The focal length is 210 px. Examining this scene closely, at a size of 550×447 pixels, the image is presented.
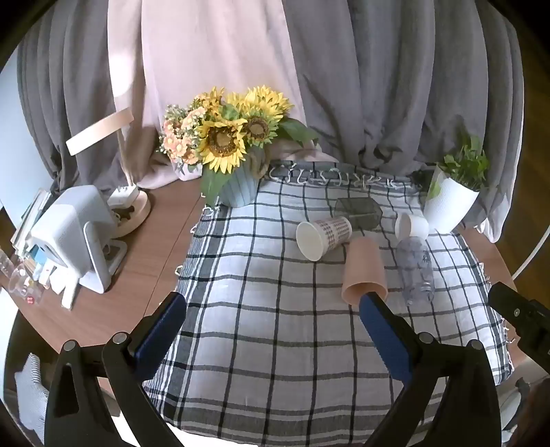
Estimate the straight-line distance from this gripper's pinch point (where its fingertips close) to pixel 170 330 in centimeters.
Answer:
6.8

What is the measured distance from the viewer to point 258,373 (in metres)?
0.25

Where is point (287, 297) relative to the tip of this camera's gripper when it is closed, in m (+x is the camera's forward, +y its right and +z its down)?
(0.208, 0.025, 0.072)

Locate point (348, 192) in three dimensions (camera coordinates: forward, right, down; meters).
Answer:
(0.546, 0.207, -0.111)

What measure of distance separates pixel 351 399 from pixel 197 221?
0.47 meters

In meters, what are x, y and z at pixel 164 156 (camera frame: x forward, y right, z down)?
(0.609, -0.360, -0.257)

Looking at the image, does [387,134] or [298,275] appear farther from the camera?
[387,134]

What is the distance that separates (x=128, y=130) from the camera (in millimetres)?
475

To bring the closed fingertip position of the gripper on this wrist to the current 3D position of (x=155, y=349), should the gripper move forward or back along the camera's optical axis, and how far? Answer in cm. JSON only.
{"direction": "back", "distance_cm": 6.3}

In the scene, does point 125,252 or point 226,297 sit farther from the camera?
point 125,252

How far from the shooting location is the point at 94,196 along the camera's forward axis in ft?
0.94

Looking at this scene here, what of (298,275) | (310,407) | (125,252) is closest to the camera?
(310,407)

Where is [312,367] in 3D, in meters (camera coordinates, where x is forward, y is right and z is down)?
(0.255, 0.058, 0.192)

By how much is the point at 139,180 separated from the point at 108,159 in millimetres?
191

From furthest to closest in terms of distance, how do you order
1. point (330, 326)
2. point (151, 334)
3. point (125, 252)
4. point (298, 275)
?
1. point (125, 252)
2. point (298, 275)
3. point (330, 326)
4. point (151, 334)

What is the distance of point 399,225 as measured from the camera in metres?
0.42

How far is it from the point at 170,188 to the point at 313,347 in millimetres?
584

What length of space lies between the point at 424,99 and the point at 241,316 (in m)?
0.61

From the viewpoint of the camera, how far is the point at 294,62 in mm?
418

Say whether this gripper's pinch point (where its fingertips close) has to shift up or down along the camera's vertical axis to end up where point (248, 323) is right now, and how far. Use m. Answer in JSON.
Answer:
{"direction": "down", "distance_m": 0.105}

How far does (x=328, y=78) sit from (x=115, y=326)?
2.251 ft

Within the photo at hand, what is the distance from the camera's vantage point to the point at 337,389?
22.6cm

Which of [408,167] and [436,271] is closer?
[436,271]

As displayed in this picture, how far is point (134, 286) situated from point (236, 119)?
36.7cm

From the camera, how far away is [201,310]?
0.32 m

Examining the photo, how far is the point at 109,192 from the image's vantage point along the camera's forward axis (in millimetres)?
592

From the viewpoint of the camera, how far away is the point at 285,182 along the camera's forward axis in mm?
583
